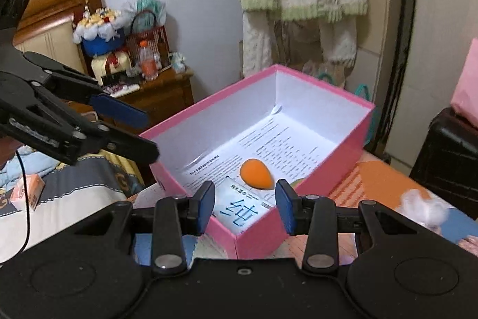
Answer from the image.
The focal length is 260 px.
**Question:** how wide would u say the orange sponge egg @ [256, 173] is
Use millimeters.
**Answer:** 55 millimeters.

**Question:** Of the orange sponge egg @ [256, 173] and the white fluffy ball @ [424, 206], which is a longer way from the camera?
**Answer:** The orange sponge egg.

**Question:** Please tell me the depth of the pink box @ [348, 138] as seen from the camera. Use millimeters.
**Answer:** 311 millimeters.

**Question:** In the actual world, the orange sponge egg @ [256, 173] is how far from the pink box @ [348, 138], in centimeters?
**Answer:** 14 centimeters.

